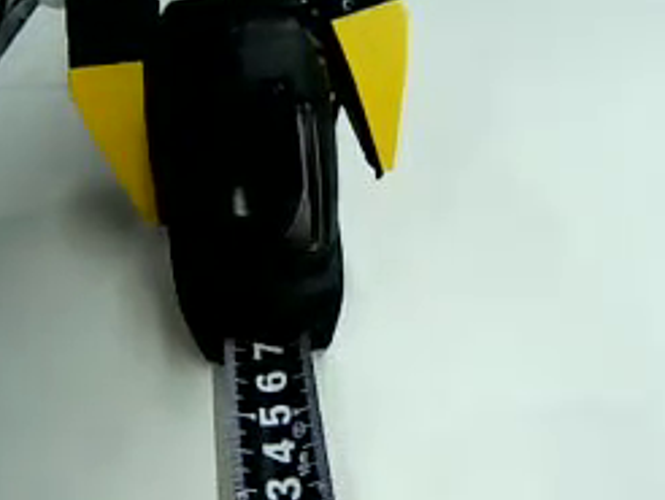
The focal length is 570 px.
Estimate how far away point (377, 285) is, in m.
0.181
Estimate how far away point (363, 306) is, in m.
0.175
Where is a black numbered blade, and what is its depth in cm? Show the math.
Pixel: (285, 495)
Opposite edges: (233, 487), (327, 478)
Span in the image = √((327 - 233)² + (487 - 478)²) = 94 px
Actual span ≈ 2.2 cm
Distance = focal length × actual span / span in the image = 570 × 2.2 / 94 = 13.3 cm
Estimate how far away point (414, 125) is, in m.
0.240
